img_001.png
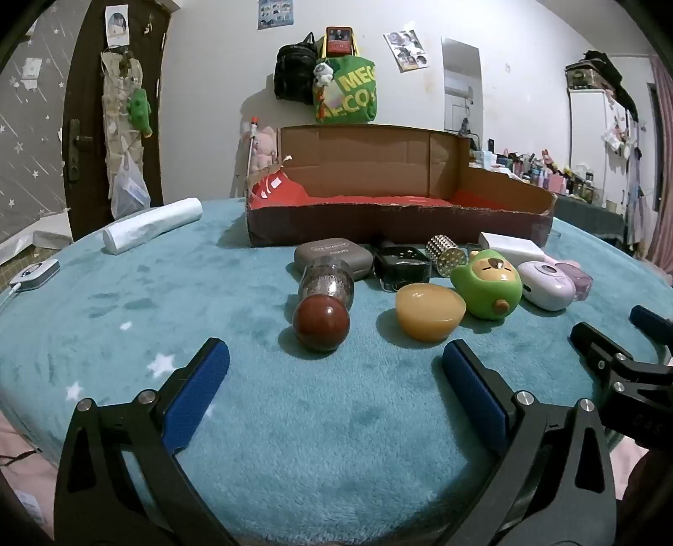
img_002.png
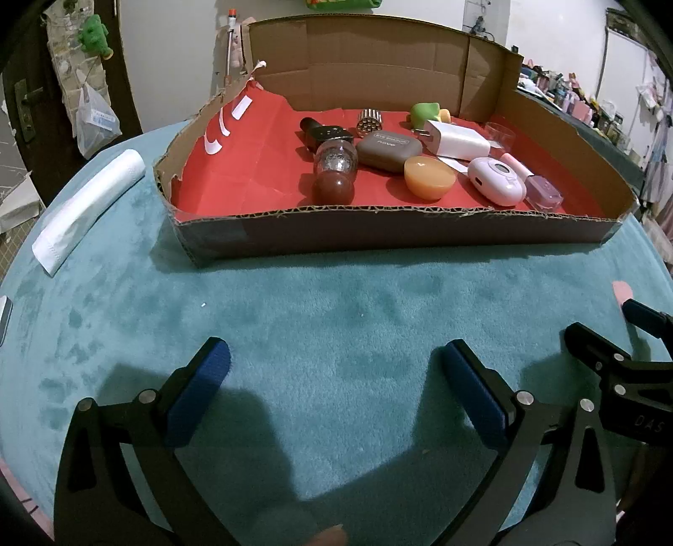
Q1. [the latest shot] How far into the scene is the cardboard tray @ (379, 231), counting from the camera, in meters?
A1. 0.122

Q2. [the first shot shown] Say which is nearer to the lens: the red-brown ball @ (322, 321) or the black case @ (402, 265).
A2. red-brown ball

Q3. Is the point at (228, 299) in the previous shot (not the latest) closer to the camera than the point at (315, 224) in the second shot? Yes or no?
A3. No

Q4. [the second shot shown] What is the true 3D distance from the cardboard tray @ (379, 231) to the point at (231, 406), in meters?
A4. 0.104

